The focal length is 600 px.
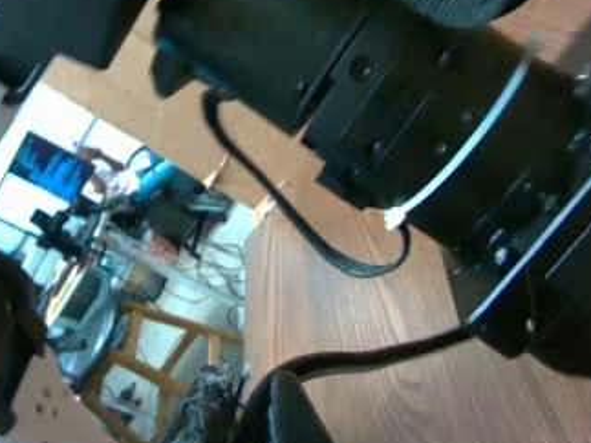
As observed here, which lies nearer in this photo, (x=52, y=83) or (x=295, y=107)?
(x=295, y=107)

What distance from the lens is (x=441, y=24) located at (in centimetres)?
14.3

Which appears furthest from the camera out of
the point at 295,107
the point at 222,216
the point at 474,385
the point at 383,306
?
the point at 222,216

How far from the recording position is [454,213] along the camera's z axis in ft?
0.494

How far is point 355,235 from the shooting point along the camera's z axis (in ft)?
2.295

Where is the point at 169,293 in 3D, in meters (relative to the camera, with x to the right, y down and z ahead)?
(-0.720, 0.407, 3.378)

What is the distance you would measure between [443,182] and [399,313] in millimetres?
428

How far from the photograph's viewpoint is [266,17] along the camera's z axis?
0.467ft

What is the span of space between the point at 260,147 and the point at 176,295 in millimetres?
2596

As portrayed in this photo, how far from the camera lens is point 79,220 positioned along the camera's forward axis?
8.579 ft

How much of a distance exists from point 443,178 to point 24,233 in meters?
2.781

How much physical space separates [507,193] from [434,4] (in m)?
0.048

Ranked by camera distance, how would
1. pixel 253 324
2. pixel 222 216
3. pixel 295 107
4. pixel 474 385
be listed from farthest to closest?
pixel 222 216, pixel 253 324, pixel 474 385, pixel 295 107

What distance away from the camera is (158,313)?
8.098ft

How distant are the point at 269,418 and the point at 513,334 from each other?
7.7 centimetres

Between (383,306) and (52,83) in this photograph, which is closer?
(383,306)

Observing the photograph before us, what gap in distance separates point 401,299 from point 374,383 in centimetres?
8.1

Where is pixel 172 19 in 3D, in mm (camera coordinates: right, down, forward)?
(-32, -53, 150)

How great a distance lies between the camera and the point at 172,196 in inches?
138.27

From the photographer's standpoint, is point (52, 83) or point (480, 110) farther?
point (52, 83)

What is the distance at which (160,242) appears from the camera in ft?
10.908

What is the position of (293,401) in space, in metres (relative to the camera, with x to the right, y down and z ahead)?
(0.000, 0.024, 0.081)

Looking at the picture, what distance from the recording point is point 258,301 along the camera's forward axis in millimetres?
834
